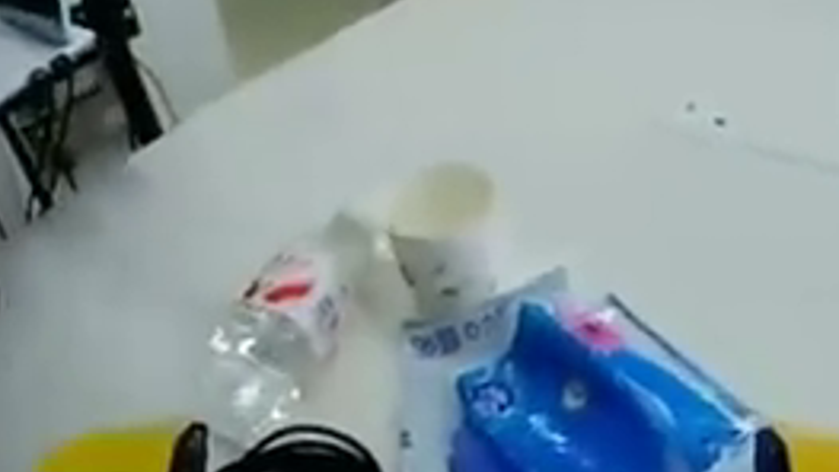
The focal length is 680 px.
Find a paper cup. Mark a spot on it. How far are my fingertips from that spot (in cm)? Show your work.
Where the fingertips would meet: at (527, 414), depth ~ 12.8 cm
Paper cup: at (445, 231), depth ~ 37.4 cm
Forward = object depth - fingertip depth = 37.4 - 12.8 = 24.6 cm
Right of the fingertips ~ -2.6 cm
Down from the fingertips ~ -0.5 cm
Straight-line distance = sqrt(forward**2 + right**2 + down**2) = sqrt(24.6**2 + (-2.6)**2 + (-0.5)**2) = 24.7 cm
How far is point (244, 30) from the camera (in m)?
3.355
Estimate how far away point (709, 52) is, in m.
0.671
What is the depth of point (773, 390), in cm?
32.0
